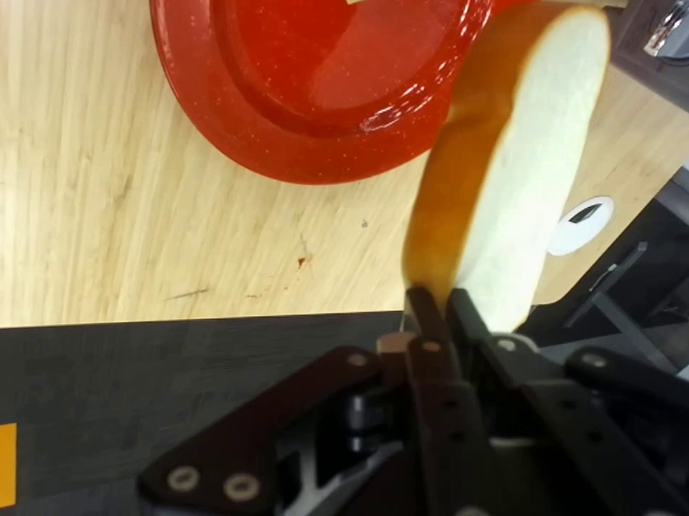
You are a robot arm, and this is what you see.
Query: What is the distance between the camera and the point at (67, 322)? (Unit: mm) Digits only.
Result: 435
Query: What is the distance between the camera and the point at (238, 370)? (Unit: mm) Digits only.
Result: 2051
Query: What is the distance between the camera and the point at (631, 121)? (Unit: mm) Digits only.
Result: 535
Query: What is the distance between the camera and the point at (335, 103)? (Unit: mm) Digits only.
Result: 378
